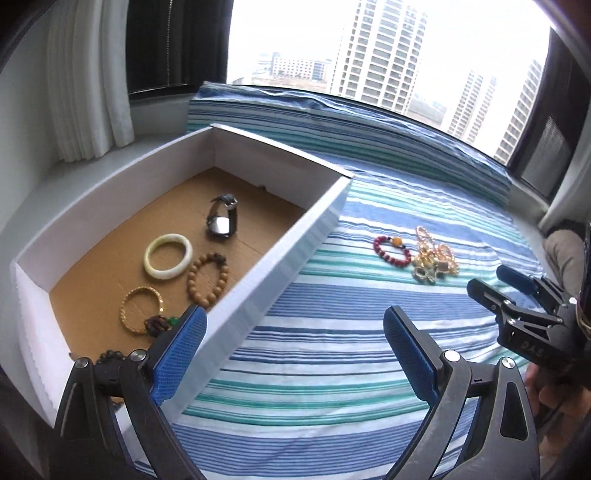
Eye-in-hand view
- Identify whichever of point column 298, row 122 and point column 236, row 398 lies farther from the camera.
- Point column 298, row 122
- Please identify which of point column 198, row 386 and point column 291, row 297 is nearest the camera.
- Point column 198, row 386
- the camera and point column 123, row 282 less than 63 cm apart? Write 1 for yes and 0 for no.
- 1
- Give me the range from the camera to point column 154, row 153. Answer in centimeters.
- Roughly 32.6 cm
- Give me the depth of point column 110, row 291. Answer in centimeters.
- Roughly 24.9 cm
